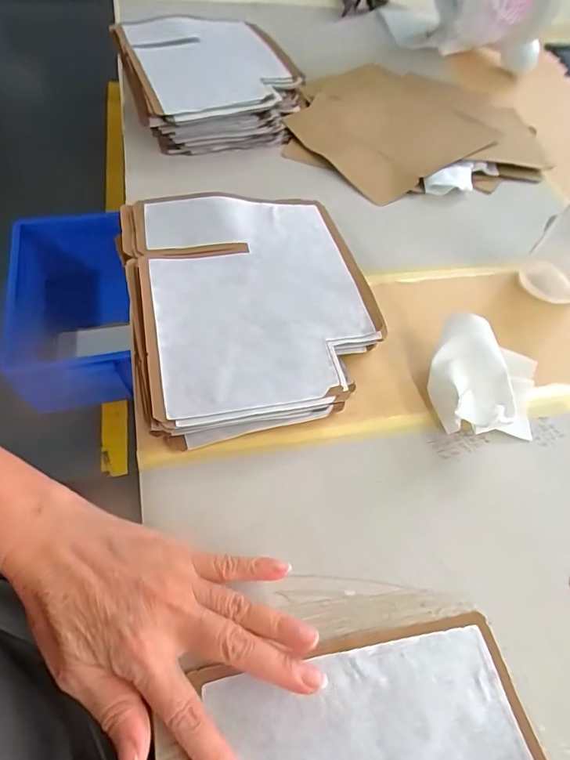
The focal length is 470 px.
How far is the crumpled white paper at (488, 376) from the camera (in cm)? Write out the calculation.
Edge pixels: (475, 314), (475, 434)
Actual size ≈ 10.0 cm
Size in the image = 434 - 314 = 120 px
Distance from the camera = focal length * actual size / size in the image = 470 * 10.0 / 120 = 39.2 cm
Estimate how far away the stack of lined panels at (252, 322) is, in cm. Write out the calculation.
Edge pixels: (129, 322), (384, 322)
Actual size ≈ 23.0 cm
Size in the image = 384 - 129 = 255 px
Distance from the camera = focal length * actual size / size in the image = 470 * 23.0 / 255 = 42.4 cm
